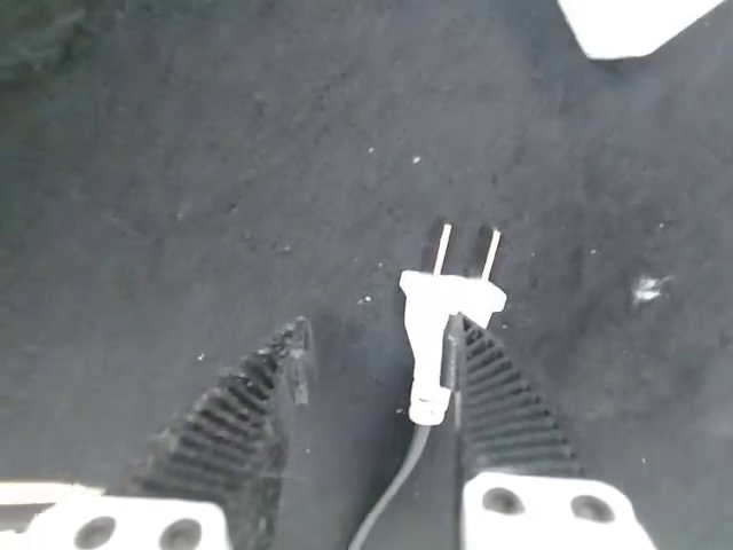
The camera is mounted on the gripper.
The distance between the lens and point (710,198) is 12.8cm.
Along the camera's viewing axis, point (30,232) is 11.4cm out.
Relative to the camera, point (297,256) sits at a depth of 12.2cm.
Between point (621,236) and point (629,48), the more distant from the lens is point (621,236).
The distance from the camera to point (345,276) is 12.5cm.
